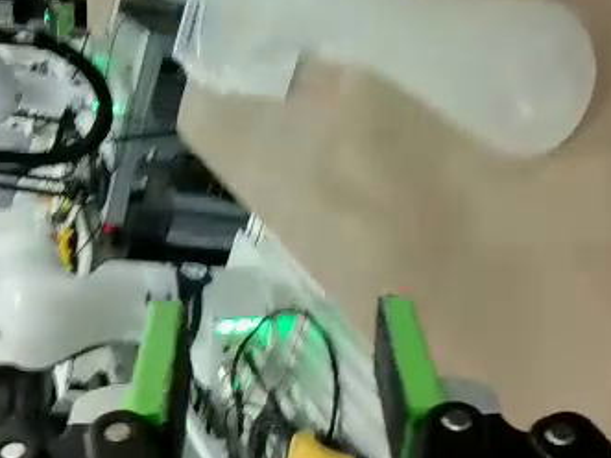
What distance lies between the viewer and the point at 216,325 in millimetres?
906

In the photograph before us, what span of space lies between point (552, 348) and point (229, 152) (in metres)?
0.530

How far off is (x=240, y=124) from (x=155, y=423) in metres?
0.724

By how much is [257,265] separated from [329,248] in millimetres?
397

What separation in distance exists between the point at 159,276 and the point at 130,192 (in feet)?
3.832

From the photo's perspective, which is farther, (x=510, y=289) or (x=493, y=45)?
(x=510, y=289)

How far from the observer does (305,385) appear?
881 mm

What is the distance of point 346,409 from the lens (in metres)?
0.800

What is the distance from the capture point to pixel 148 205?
2.119 meters

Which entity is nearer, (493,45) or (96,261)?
(493,45)

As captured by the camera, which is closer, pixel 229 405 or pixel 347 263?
pixel 347 263

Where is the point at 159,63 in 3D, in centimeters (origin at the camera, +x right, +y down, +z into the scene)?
(-42.1, -47.6, 186.7)

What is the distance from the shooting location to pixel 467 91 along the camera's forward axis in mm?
355

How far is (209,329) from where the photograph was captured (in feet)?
2.965

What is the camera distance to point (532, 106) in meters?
0.367

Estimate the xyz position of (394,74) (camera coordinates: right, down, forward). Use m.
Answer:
(0.047, -0.080, 0.345)

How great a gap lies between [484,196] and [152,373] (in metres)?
0.374

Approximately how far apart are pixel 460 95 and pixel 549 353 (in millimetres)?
167

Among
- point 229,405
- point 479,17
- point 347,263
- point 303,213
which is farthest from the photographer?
point 229,405

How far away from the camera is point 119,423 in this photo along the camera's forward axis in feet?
0.330

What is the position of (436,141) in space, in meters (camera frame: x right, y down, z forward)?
(0.100, -0.066, 0.502)

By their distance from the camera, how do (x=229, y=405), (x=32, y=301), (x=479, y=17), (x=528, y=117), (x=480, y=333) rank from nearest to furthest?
(x=479, y=17) → (x=528, y=117) → (x=480, y=333) → (x=32, y=301) → (x=229, y=405)

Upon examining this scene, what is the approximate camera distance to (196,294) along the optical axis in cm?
90.1
